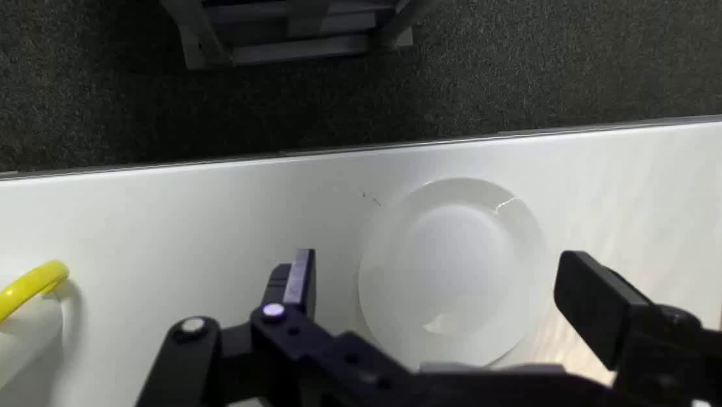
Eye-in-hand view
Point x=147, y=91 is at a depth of 1143 mm.
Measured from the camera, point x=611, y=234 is 453 mm away.
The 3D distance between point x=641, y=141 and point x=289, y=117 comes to 935 mm.
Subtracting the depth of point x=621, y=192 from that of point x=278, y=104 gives 771 mm.
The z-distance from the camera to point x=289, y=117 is 1232 mm.
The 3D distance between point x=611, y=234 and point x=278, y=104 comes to 955 mm.
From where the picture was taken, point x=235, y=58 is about 1154 mm away.
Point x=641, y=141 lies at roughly 446 mm from the camera.
